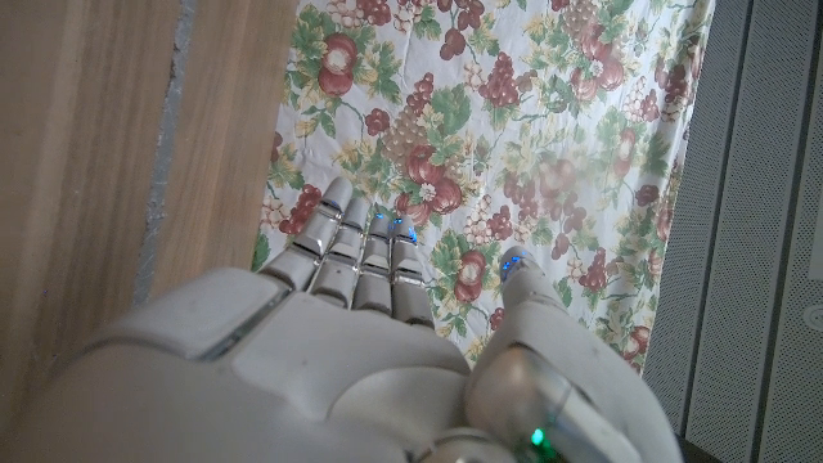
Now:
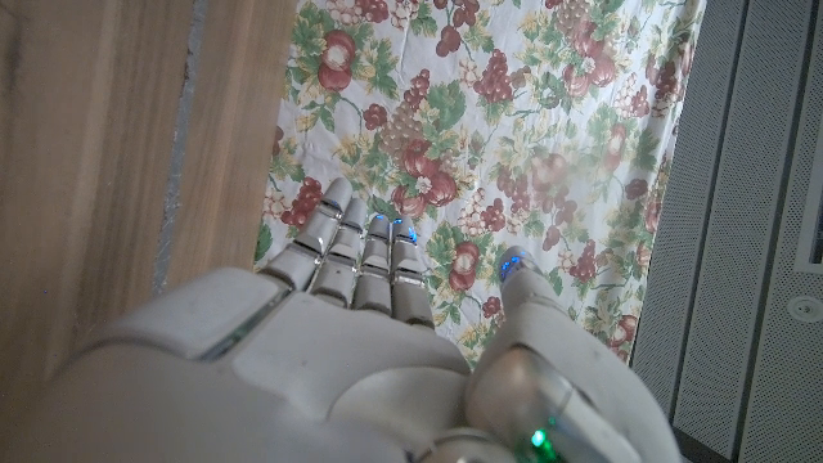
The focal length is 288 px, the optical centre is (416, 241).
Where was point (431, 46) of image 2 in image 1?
[435, 50]
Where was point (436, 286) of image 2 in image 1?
[441, 297]
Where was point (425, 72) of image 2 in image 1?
[428, 76]
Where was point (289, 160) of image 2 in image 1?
[289, 166]
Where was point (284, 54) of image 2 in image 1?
[283, 58]
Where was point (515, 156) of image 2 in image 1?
[521, 161]
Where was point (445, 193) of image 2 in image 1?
[450, 200]
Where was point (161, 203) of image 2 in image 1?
[142, 214]
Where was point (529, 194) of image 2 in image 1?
[537, 201]
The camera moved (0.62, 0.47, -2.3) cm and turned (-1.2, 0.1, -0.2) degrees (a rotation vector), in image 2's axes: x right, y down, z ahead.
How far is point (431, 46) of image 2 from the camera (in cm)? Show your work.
Same point in image 1: (435, 50)
Lens distortion: small, but non-square pixels can throw off triangulation
Estimated depth ≈ 53.0 cm
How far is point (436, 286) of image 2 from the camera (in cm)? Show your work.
Same point in image 1: (441, 297)
Lens distortion: small
Corrected for the turn = (441, 297) rotated by (1.2, -0.1, 0.2) degrees = (440, 291)
Disparity in y = 291 − 286 = 5 px, too small to triangulate
Estimated depth ≈ 57.6 cm
